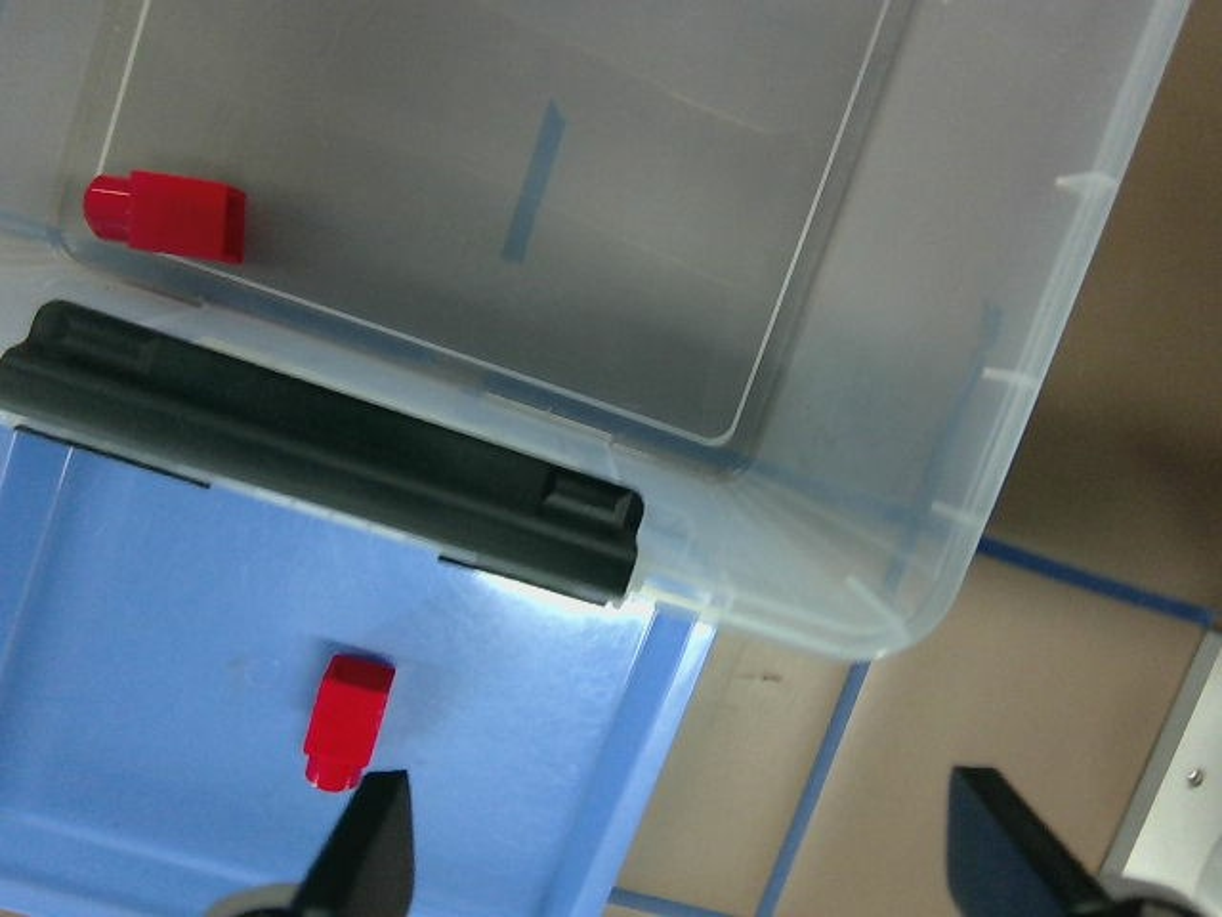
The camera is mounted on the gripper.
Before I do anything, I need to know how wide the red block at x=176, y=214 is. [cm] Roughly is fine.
3 centimeters
